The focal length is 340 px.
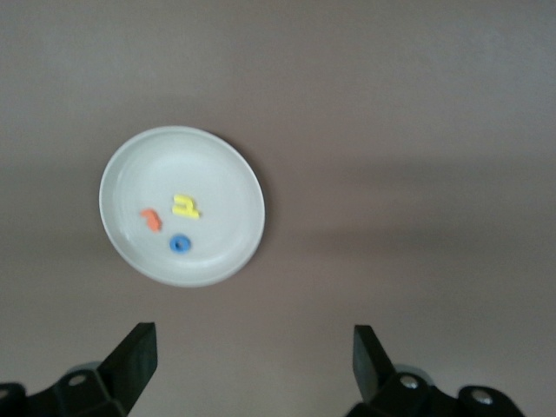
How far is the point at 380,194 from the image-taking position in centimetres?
41.9

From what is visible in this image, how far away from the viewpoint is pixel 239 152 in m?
0.405

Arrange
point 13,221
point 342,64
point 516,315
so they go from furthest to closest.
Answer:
point 516,315 → point 13,221 → point 342,64

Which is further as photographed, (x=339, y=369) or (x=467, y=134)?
(x=339, y=369)

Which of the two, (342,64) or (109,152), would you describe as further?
(109,152)

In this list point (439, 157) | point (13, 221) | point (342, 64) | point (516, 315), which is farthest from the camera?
point (516, 315)

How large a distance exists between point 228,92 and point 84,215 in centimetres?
24.5

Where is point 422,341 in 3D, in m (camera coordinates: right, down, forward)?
(0.206, 0.191, 0.482)

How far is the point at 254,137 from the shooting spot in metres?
0.400

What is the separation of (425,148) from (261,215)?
21.2 centimetres

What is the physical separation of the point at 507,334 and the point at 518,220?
0.175 meters

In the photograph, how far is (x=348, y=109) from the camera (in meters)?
0.389

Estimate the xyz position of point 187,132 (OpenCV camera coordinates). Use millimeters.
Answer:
(-104, -87, 377)

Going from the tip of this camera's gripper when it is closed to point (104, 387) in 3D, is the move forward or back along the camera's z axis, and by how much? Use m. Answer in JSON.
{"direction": "back", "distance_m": 0.056}

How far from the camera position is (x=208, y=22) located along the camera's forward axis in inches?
14.31

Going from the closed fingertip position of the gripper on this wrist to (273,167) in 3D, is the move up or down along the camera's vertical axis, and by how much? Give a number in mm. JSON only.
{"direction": "up", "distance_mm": 112}

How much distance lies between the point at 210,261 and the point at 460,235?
0.326m

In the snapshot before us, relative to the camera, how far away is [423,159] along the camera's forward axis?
405 millimetres

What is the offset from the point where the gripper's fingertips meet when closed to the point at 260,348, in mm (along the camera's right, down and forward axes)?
(-18, 143, 326)

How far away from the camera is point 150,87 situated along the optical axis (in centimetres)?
38.4

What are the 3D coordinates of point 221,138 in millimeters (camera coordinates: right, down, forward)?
(-69, -85, 401)

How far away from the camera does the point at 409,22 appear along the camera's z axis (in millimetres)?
361

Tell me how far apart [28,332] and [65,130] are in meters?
0.307

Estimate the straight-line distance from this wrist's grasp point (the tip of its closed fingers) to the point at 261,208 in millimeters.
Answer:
244

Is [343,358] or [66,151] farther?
[343,358]

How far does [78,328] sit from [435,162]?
53.9cm

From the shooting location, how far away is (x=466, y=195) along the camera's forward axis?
16.44 inches
